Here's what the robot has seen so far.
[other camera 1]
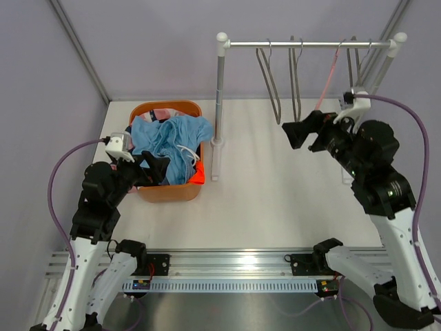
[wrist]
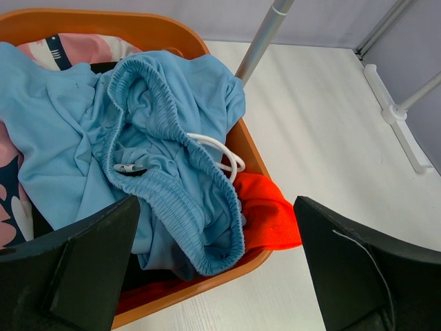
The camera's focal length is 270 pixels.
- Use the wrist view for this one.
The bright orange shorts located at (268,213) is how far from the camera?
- 0.297 m
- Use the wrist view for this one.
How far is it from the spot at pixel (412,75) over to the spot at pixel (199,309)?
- 0.880 m
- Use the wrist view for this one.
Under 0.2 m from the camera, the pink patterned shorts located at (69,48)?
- no
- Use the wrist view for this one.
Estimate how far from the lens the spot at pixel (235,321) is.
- 0.388 m
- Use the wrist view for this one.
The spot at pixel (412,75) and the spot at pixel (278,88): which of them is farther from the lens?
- the spot at pixel (412,75)
